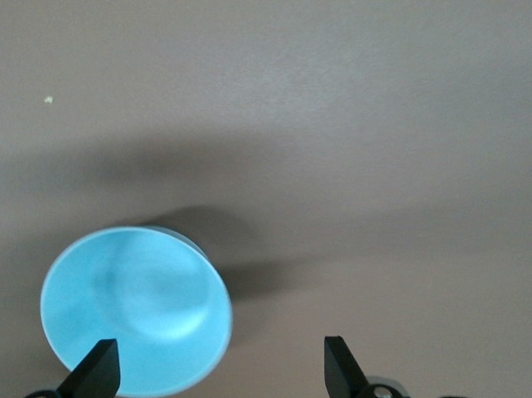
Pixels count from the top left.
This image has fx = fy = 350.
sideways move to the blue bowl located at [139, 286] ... Left: 6.7 cm.
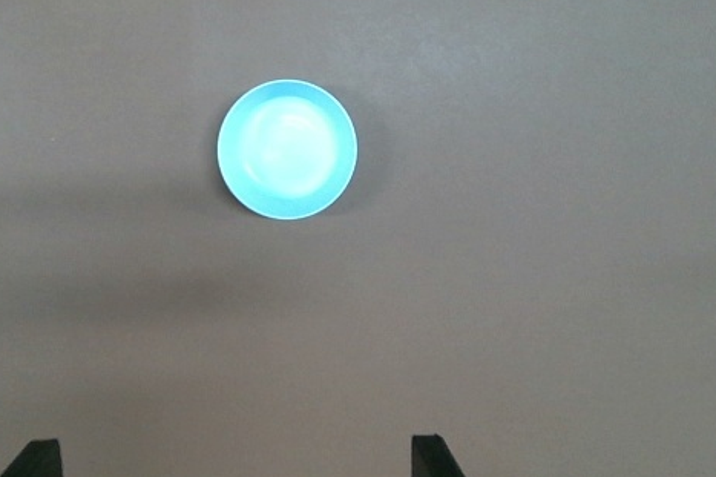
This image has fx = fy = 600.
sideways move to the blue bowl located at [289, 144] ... Right: 2.6 cm.
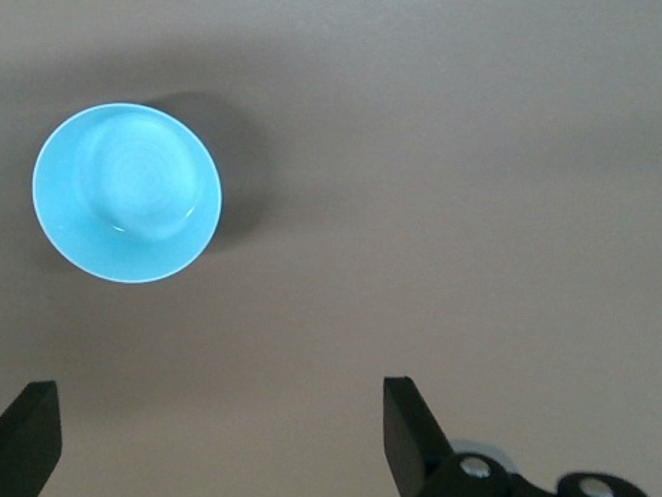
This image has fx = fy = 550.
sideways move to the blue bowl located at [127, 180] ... Left: 8.0 cm.
